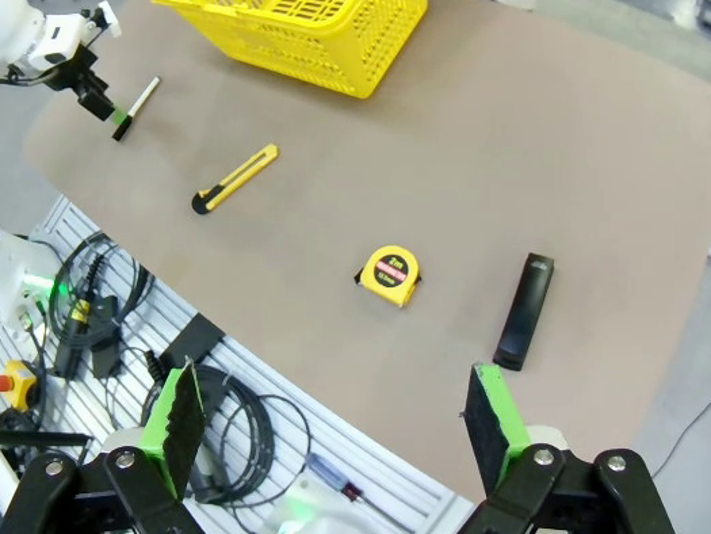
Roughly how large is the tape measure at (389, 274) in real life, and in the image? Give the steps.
True span: about 5.8 cm
Endpoints: (378, 295), (404, 248)
Span in the image = sqrt((404 - 378)^2 + (295 - 248)^2) = 54 px
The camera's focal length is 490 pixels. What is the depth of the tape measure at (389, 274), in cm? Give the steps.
Distance from the camera = focal length * true span / span in the image = 490 * 5.8 / 54 = 52.6 cm
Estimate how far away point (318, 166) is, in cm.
64.5
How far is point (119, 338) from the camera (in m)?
0.825
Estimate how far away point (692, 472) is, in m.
0.987
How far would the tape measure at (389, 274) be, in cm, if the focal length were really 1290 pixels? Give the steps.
Distance from the camera = focal length * true span / span in the image = 1290 * 5.8 / 54 = 138.6 cm
